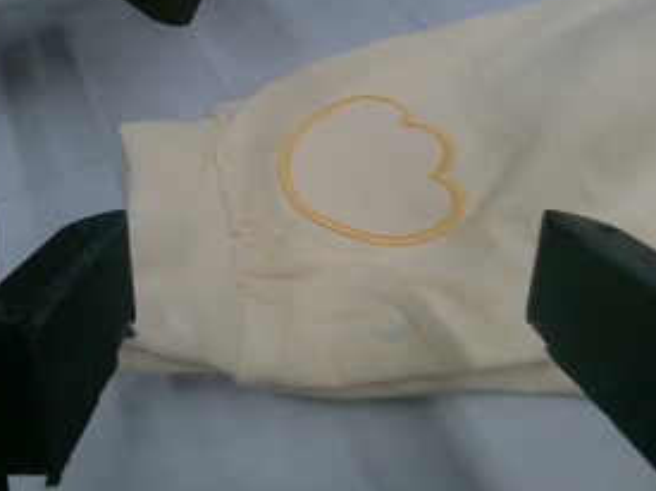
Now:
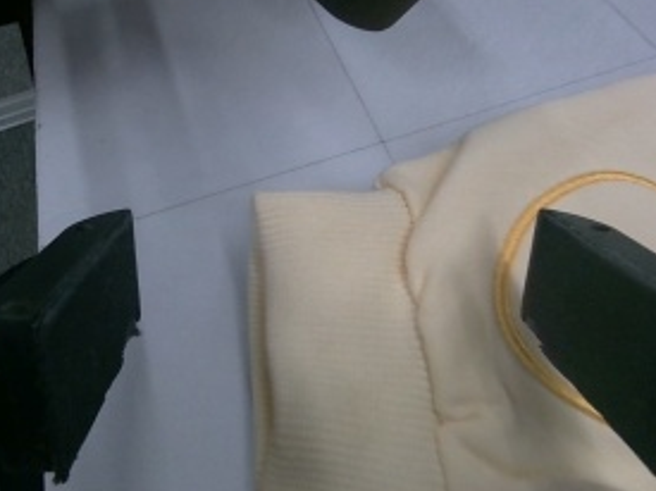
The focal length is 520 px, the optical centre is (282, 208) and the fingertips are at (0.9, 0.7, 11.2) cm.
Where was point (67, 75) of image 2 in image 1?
[5, 90]
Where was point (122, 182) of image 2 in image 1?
[48, 157]
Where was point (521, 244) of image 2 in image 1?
[297, 143]
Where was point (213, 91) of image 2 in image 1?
[113, 88]
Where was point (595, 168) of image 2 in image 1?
[349, 93]
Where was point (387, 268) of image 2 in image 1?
[204, 158]
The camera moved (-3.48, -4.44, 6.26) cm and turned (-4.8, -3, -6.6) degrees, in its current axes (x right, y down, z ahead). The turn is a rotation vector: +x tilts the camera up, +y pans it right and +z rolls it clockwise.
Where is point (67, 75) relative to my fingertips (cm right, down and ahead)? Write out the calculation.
Match in image 1: (5, 90)
Lens distortion: small
Corrected for the turn = (5, 90) rotated by (4.8, 3, 6.6) degrees = (50, 17)
Parallax in y = 17 - 75 = -58 px
Pixels from centre = 17 - 208 = -191 px
Depth = (focal length * move down - pixels from centre * move ahead) / parallax = (520 * (-4.44) - (-191) * 6.26) / (-58) = (-2308.8 - (-1195.66)) / (-58) = -1113.14 / (-58) = 19.2 cm
Right of the camera = (x - centre x) * depth / focal length = (67 - 282) * 19.2 / 520 = -7.9 cm
Down from the camera = (y - centre y) * depth / focal length = (75 - 208) * 19.2 / 520 = -4.9 cm
From the fingertips = (right, down, depth) - fingertips = (-7.9, -4.9, 19.2) - (0.9, 0.7, 11.2) = (-8.8, -5.6, 8.0) cm
Between the fingers? no
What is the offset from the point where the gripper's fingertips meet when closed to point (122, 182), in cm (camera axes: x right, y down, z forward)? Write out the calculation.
Match in image 1: (48, 157)
Lens distortion: small
Corrected for the turn = (48, 157) rotated by (4.8, 3, 6.6) degrees = (87, 89)
Parallax in y = 89 - 182 = -93 px
Pixels from centre = 89 - 208 = -119 px
Depth = (focal length * move down - pixels from centre * move ahead) / parallax = (520 * (-4.44) - (-119) * 6.26) / (-93) = (-2308.8 - (-744.94)) / (-93) = -1563.86 / (-93) = 16.8 cm
Right of the camera = (x - centre x) * depth / focal length = (122 - 282) * 16.8 / 520 = -5.2 cm
Down from the camera = (y - centre y) * depth / focal length = (182 - 208) * 16.8 / 520 = -0.8 cm
From the fingertips = (right, down, depth) - fingertips = (-5.2, -0.8, 16.8) - (0.9, 0.7, 11.2) = (-6.1, -1.5, 5.6) cm
Between the fingers? no
